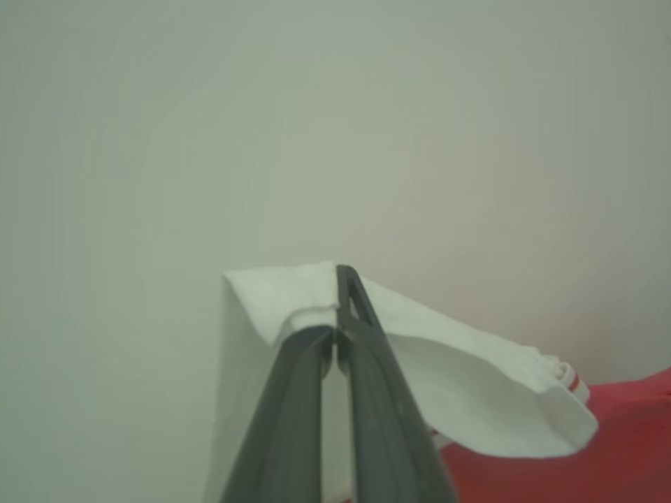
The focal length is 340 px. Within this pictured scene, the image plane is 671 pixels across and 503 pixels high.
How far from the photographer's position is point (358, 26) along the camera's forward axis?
1.004ft

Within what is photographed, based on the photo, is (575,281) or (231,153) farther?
(575,281)

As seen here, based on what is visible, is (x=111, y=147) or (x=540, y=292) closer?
(x=111, y=147)

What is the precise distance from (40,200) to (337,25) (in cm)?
27.3

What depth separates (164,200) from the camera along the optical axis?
0.821ft

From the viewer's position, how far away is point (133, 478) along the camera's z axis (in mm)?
238

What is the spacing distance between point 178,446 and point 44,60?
30.1 cm

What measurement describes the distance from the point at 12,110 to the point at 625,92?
58.5cm

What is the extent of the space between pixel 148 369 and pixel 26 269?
10.5cm

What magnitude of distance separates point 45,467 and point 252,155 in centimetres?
27.2

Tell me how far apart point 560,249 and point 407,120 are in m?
0.249

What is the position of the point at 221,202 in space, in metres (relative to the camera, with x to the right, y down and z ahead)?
(-0.085, -0.037, 0.255)

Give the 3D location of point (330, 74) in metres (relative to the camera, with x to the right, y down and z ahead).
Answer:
(-0.005, -0.154, 0.300)

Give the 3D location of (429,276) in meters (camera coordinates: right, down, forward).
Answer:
(0.088, 0.023, 0.321)

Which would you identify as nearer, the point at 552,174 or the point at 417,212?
the point at 417,212

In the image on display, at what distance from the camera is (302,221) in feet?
0.888

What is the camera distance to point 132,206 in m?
0.245

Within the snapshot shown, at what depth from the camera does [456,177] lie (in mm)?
367

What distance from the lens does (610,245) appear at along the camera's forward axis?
1.476 ft

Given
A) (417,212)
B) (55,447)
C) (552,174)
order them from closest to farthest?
(55,447) < (417,212) < (552,174)

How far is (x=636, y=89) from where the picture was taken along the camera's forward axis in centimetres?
39.0

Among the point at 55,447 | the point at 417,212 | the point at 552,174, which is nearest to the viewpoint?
the point at 55,447

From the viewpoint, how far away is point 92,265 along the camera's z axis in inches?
8.78
